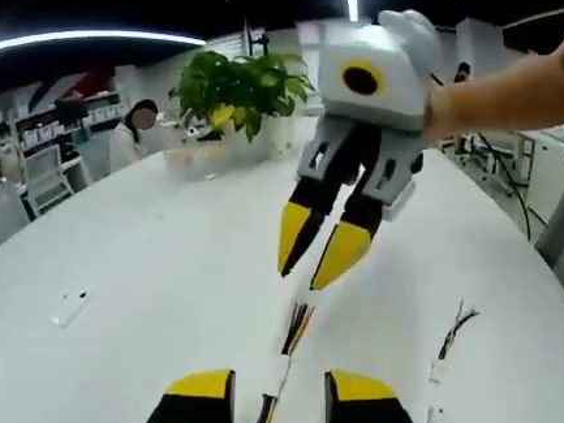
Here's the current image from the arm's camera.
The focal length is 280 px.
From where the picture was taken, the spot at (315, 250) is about 31.5 cm away.
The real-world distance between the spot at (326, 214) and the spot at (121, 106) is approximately 653.0 cm.
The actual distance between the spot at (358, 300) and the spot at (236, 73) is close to 58.3 cm.
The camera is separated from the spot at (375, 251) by 30.1 cm.
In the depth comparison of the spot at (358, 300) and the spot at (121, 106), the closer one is the spot at (358, 300).
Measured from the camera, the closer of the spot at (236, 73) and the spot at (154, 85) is the spot at (236, 73).
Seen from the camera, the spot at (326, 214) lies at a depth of 19.6 cm.
